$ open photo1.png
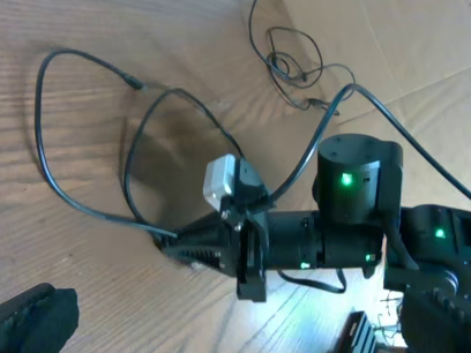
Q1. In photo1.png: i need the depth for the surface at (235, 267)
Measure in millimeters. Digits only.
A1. 351

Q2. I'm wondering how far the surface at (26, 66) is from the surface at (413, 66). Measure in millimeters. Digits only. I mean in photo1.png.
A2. 791

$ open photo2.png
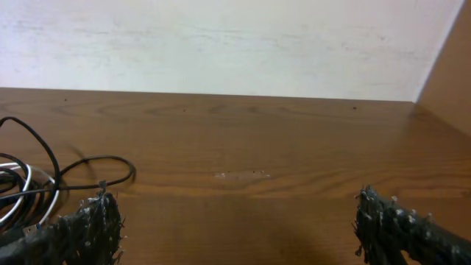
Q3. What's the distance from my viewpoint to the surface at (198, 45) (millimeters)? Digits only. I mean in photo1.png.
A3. 564

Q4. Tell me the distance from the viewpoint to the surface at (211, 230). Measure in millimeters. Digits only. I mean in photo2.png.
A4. 277

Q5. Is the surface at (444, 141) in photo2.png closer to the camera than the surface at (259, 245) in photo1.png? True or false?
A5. False

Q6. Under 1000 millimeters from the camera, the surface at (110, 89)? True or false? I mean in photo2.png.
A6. True

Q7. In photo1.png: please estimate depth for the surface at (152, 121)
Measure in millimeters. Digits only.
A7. 436

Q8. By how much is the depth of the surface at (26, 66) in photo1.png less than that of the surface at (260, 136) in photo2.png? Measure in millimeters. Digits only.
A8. 122

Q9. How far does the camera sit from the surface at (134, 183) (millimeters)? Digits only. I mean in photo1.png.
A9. 385

